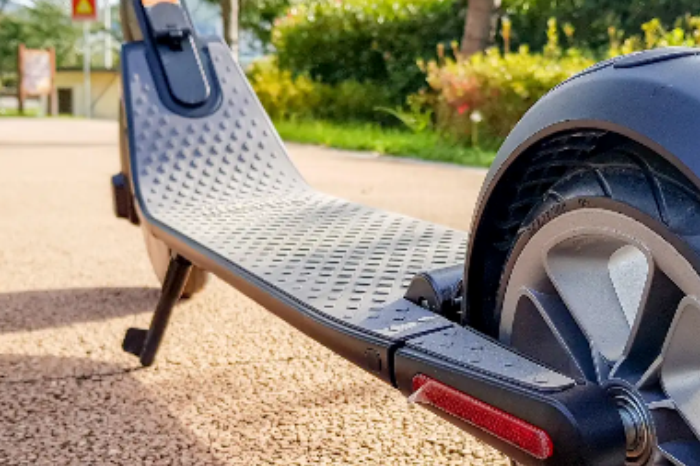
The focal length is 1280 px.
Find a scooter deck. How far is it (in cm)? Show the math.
Location: (297, 233)
Edge pixels: (128, 104), (562, 387)
Apparent size = sqrt((562 - 128)**2 + (387 - 104)**2) = 518 px
Physical size ~ 28.5 cm
Depth = focal length * physical size / apparent size = 1280 * 28.5 / 518 = 70.4 cm
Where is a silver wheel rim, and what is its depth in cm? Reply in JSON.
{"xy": [676, 433], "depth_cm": 45.9}
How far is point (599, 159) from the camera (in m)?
0.482
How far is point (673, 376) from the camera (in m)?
0.462
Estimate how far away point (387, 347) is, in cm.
52.0
